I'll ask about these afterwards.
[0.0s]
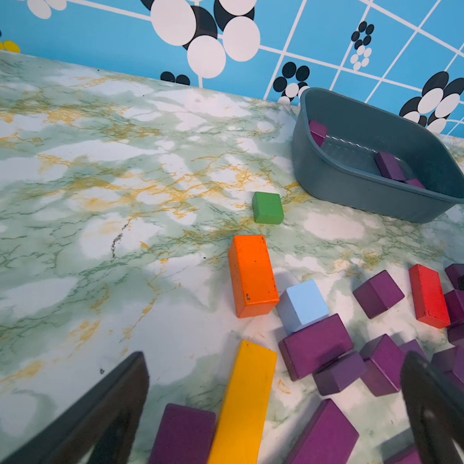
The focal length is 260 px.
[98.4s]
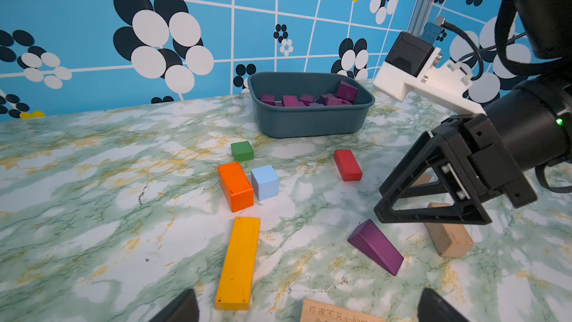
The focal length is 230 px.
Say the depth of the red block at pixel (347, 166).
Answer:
around 37.0 cm
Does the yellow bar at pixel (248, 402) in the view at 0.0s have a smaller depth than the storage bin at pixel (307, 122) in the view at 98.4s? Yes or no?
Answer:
yes
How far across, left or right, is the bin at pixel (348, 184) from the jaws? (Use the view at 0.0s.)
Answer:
right: 9.2 cm
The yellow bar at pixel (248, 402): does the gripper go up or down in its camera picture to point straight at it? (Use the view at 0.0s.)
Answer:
down
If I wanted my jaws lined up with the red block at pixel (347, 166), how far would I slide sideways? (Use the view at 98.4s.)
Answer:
right: 7.3 cm
